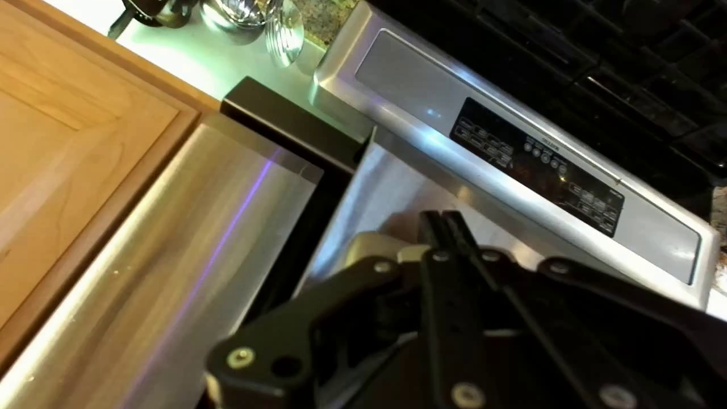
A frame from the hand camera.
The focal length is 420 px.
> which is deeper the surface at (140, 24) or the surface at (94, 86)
The surface at (140, 24)
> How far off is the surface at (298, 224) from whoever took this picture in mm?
~239 mm
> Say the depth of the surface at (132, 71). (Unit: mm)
~329 mm
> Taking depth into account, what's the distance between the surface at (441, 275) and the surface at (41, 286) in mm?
~261 mm
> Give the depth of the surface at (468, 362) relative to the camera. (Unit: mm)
~77 mm
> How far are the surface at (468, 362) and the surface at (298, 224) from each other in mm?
~173 mm
